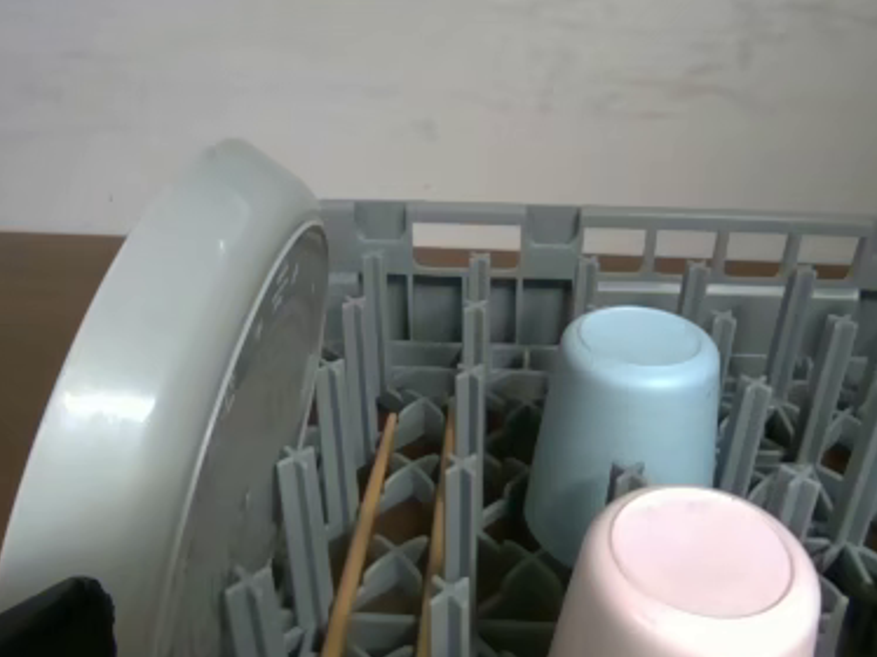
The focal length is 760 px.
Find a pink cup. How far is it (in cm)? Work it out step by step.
Pixel: (681, 611)
Endpoints: (556, 625), (819, 625)
Size in pixels = 819 - 556 = 263 px
Actual size ≈ 6.2 cm
Distance = focal length × actual size / size in pixels = 760 × 6.2 / 263 = 17.9 cm
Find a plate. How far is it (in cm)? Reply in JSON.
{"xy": [174, 411], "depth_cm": 12.6}
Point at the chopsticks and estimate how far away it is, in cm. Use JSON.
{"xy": [355, 566], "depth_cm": 29.6}
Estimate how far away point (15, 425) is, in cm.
41.3
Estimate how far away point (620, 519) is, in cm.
19.7
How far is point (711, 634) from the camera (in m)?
0.167
